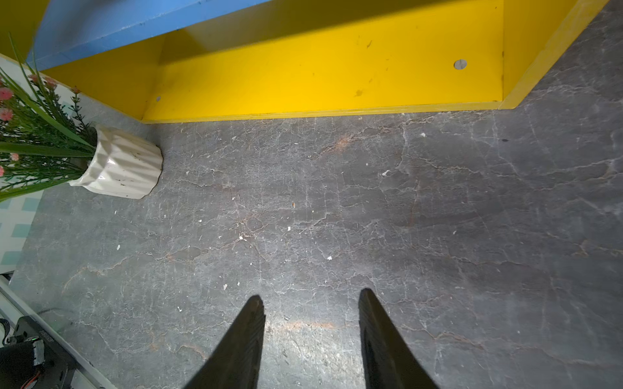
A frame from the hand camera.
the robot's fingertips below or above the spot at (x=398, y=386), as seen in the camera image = above
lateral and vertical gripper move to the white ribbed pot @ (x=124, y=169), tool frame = left: 9.9 inches; down: 0.9 inches
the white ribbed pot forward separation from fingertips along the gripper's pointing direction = 8.4 inches
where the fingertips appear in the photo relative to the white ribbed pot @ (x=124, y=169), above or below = below
